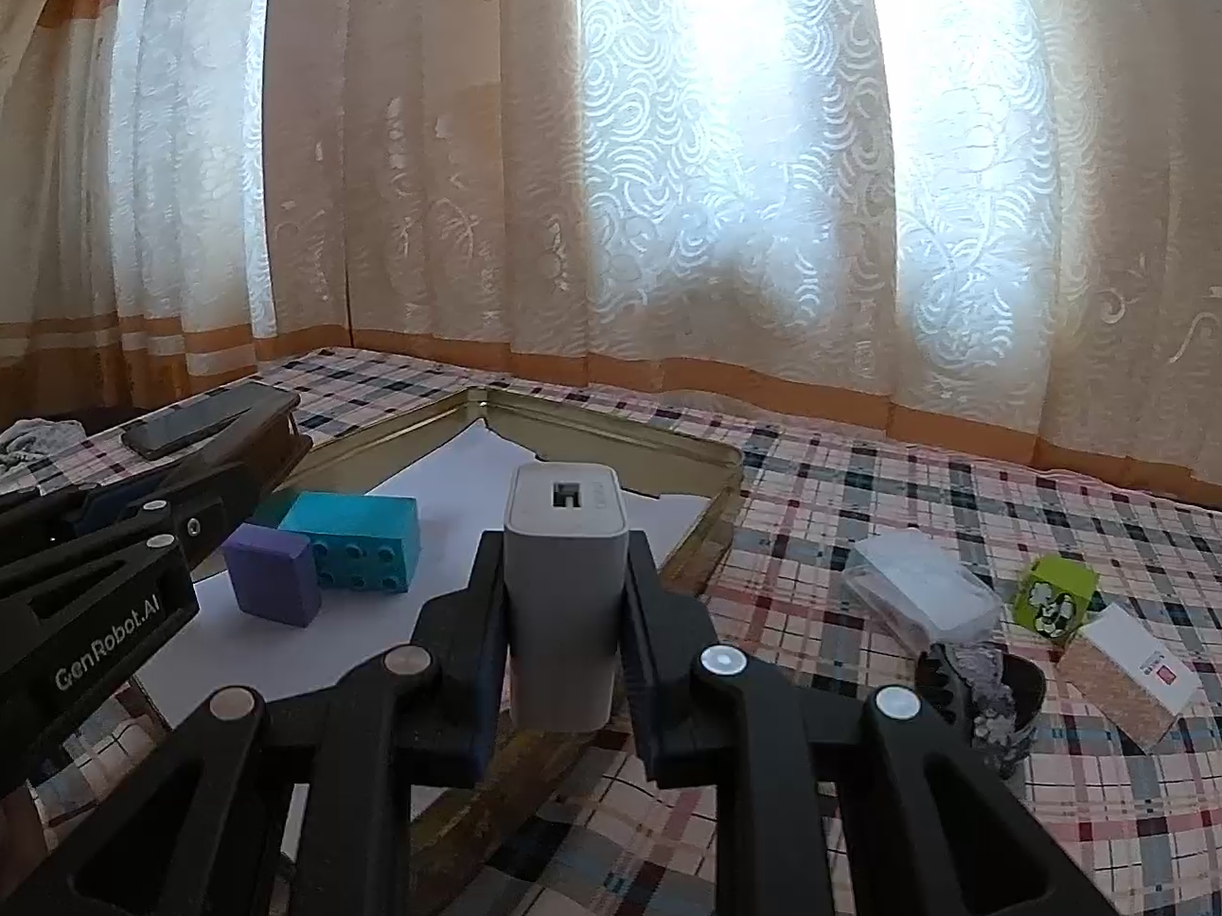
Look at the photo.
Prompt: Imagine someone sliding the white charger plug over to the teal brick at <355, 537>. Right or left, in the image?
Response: Left.

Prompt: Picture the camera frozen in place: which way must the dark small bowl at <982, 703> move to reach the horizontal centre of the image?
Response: Left.

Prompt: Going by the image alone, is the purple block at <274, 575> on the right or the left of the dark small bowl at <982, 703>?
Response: Left.

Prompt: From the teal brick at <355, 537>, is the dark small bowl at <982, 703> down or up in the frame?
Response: Down.

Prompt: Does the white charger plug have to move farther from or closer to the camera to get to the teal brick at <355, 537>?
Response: Farther.

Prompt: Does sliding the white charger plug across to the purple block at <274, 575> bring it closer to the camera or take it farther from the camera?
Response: Farther.

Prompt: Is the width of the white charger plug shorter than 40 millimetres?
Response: Yes.

